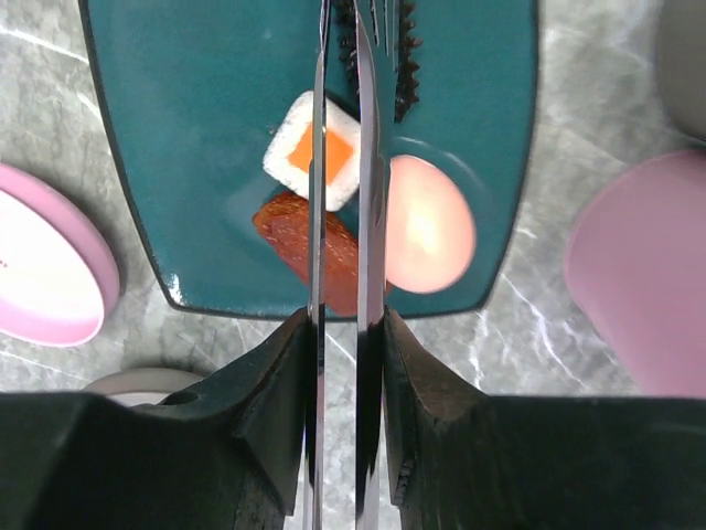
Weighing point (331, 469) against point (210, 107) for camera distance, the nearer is point (210, 107).
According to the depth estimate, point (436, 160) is 196mm from the camera.
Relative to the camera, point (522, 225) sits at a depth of 225mm.
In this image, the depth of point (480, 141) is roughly 190mm.
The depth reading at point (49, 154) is 220mm.
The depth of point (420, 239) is 179mm.
